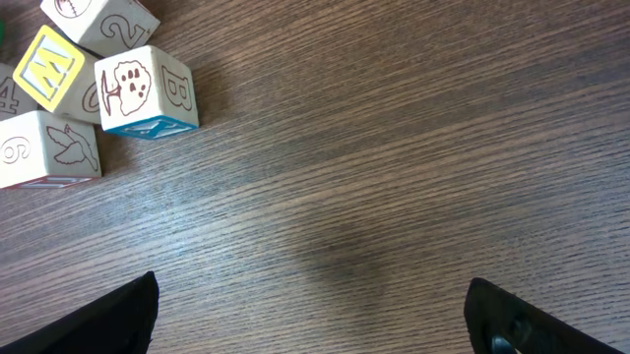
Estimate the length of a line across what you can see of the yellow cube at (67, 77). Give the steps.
Physical size ≈ 3.1 cm
Opposite edges: (48, 109), (85, 51)
Apparent size = √((85 − 48)² + (109 − 51)²) = 69 px
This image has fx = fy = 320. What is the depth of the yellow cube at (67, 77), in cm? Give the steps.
Depth = focal length × physical size ÷ apparent size = 320 × 3.1 ÷ 69 = 14.4 cm
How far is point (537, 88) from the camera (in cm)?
12.9
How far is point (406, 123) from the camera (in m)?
0.139
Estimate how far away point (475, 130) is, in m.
0.133
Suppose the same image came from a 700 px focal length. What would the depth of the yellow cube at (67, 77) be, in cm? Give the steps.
Depth = focal length × physical size ÷ apparent size = 700 × 3.1 ÷ 69 = 31.4 cm
